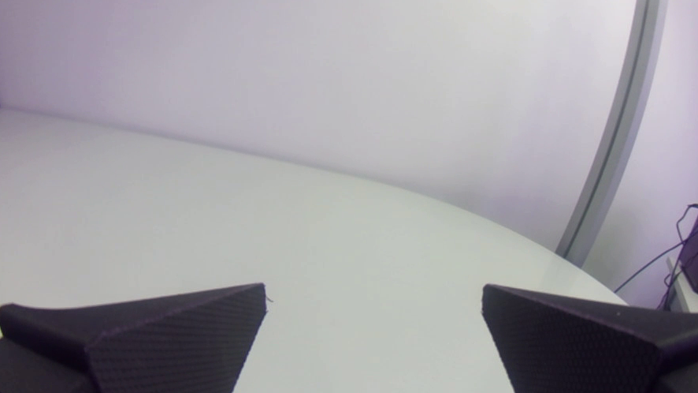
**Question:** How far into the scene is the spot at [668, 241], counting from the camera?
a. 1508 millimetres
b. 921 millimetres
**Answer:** b

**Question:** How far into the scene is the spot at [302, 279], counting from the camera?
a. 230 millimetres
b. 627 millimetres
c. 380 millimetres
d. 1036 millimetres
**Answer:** c

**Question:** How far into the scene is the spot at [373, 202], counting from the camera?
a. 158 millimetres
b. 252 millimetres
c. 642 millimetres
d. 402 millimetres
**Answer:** c

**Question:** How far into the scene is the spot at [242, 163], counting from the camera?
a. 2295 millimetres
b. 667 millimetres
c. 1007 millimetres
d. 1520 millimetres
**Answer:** b

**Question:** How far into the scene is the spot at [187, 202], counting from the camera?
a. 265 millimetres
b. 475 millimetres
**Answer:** b

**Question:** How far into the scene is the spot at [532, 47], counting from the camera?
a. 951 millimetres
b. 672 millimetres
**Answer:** b

